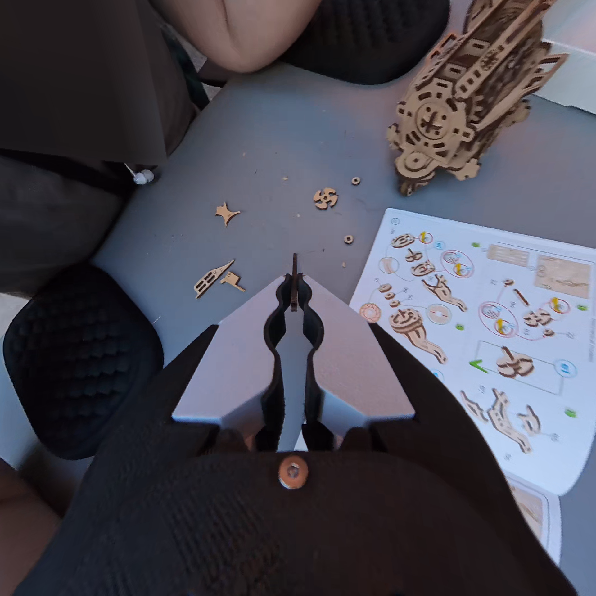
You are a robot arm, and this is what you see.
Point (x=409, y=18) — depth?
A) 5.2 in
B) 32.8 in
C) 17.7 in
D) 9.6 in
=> D) 9.6 in
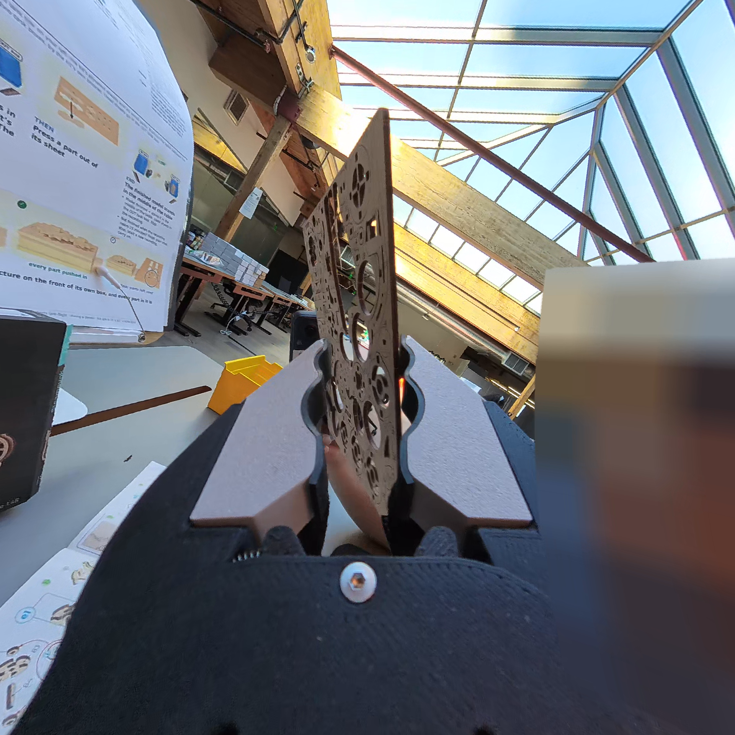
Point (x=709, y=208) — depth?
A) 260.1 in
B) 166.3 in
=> B) 166.3 in
